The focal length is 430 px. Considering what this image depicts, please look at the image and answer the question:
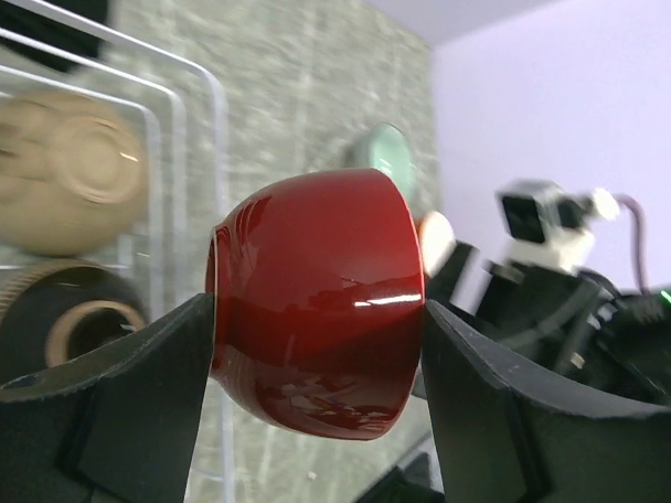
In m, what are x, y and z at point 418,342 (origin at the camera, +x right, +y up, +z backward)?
(0.027, -0.029, -0.139)

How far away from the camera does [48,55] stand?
31.0 cm

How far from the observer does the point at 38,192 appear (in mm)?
243

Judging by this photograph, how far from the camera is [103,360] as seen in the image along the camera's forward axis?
0.089m

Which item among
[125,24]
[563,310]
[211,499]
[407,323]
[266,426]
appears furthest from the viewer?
[266,426]

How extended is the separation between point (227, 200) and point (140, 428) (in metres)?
0.362

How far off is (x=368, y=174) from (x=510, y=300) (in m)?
0.196

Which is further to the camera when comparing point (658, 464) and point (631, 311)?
point (631, 311)

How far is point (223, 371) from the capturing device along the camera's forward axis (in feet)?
0.499

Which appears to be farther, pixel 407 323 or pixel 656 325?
pixel 656 325

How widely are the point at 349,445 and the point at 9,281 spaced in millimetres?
449

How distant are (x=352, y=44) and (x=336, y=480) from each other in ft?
1.956

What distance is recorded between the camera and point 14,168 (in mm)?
238

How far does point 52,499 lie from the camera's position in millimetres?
67

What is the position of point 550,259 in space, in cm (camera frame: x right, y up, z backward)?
(15.0, -0.6, -30.0)

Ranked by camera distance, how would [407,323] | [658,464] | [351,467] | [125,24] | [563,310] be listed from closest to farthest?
[658,464]
[407,323]
[563,310]
[125,24]
[351,467]

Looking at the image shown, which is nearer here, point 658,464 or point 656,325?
point 658,464

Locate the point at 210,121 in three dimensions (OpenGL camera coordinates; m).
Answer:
(-0.123, 0.127, -0.423)

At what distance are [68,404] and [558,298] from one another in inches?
10.10

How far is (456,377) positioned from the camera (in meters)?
0.104

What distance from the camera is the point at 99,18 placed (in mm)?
336

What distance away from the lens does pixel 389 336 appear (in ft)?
0.447

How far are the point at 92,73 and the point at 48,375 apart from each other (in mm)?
334
